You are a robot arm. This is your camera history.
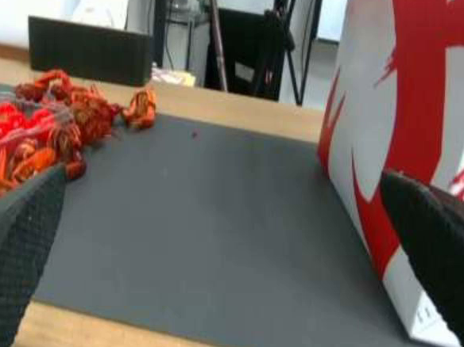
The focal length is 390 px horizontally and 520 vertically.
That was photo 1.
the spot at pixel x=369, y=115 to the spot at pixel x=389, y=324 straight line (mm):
126
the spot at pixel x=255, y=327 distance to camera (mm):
230
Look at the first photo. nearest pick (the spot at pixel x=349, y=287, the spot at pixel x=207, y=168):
spot at pixel x=349, y=287
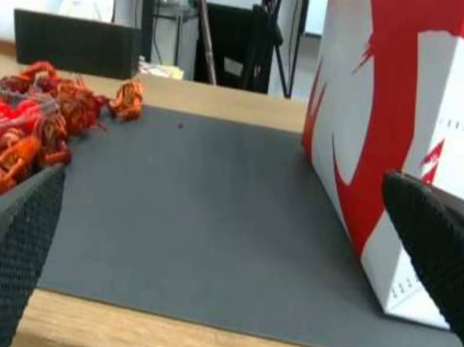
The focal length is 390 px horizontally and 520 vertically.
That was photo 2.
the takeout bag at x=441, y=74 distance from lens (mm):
218
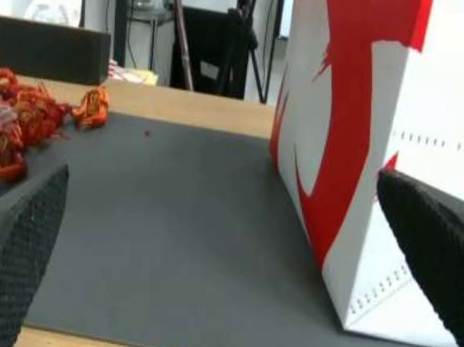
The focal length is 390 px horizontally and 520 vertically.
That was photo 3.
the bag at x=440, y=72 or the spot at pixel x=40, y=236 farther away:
bag at x=440, y=72
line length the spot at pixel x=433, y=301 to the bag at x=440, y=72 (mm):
130
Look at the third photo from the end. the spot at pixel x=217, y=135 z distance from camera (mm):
542
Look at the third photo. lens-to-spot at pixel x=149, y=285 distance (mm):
245
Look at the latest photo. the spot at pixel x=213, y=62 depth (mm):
2737
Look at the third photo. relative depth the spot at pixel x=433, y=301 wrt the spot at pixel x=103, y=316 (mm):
-107
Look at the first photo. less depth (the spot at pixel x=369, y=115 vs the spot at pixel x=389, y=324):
spot at pixel x=389, y=324
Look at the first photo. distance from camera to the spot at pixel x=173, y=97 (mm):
702
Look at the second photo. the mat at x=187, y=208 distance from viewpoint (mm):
328
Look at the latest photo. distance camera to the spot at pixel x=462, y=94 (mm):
212
